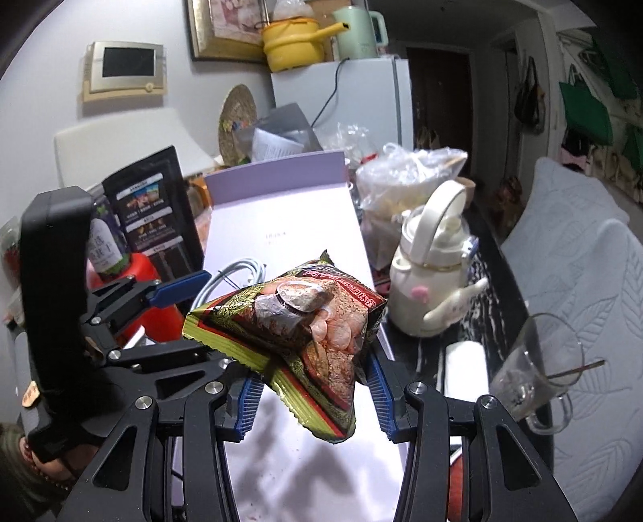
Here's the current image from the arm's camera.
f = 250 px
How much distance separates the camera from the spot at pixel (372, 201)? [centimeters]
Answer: 33.3 cm or so.
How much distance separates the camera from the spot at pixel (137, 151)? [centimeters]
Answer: 38.0 cm or so.
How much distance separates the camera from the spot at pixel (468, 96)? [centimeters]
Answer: 224.3 cm or so.
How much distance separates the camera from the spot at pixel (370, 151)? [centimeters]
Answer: 60.0 cm or so.
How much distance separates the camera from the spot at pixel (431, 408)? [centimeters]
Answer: 6.5 cm or so.
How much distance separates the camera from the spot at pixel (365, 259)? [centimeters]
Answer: 30.7 cm or so.
